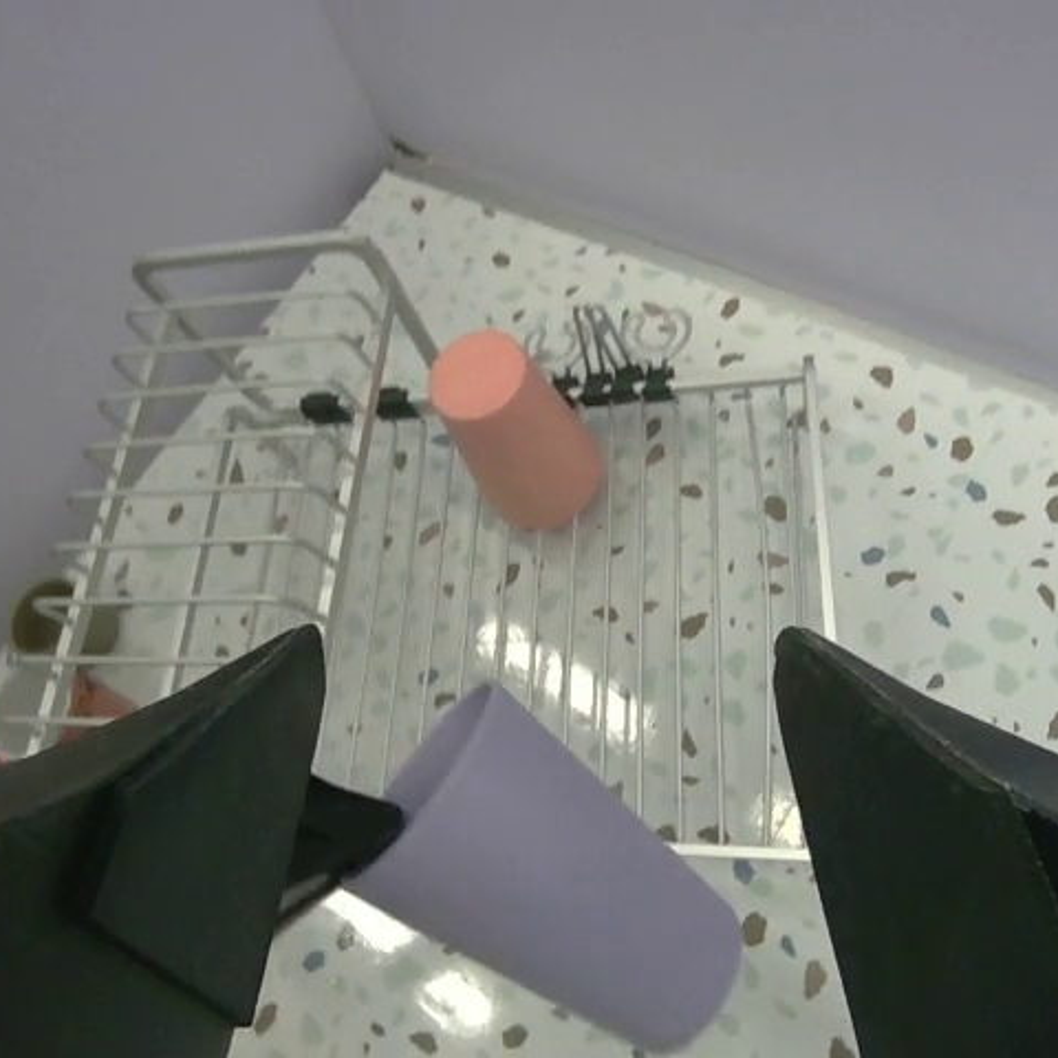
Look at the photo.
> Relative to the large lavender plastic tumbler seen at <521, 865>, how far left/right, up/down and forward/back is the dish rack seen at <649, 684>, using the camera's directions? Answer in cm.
right 7.3, up 0.8, forward 30.3
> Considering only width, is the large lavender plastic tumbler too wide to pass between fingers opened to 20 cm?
Nope
